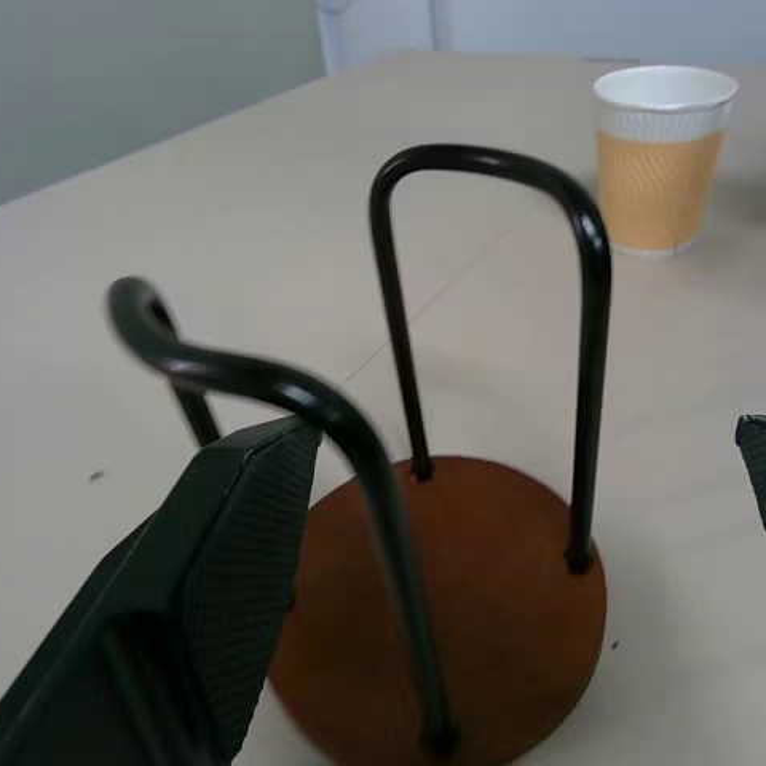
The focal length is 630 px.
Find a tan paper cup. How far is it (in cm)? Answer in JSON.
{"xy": [661, 115], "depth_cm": 30.1}
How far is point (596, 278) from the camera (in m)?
0.121
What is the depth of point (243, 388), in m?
0.079
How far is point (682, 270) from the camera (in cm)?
34.6
